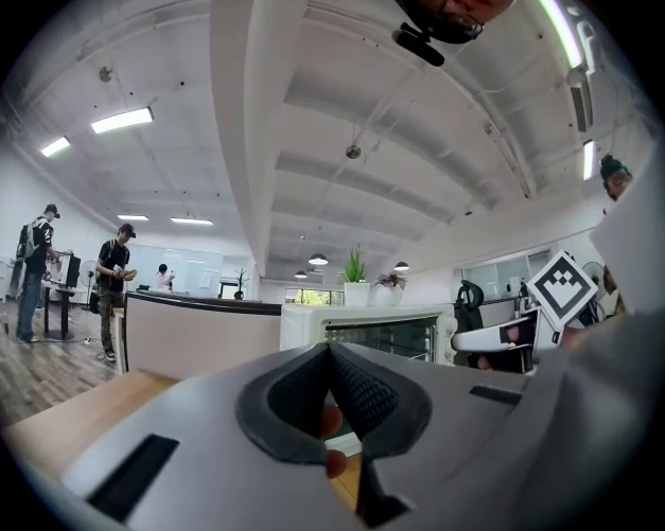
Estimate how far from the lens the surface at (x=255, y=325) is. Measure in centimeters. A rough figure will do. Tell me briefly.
Along the camera's viewing axis, the surface at (x=255, y=325) is 42 cm out.
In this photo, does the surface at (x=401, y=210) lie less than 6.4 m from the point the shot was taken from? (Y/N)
Y
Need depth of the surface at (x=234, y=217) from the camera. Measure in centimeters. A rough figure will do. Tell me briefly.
The surface at (x=234, y=217) sits 417 cm from the camera.
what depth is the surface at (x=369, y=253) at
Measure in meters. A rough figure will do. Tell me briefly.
The surface at (x=369, y=253) is at a depth of 6.42 m.
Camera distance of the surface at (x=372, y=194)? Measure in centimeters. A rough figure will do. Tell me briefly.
Along the camera's viewing axis, the surface at (x=372, y=194) is 355 cm out.
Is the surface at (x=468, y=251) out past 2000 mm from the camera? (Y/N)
Y
